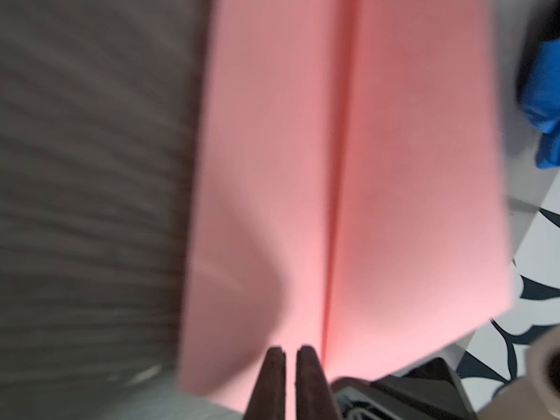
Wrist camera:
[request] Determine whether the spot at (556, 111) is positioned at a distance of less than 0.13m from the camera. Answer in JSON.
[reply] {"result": false}
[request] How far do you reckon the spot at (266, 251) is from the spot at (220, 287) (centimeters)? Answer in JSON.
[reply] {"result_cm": 1.6}
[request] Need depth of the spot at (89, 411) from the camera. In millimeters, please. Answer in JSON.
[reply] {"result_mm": 75}
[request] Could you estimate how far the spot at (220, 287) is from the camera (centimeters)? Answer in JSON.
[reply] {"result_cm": 8.4}
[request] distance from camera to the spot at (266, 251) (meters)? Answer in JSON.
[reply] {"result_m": 0.090}
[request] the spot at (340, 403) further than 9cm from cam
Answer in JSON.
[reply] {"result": true}
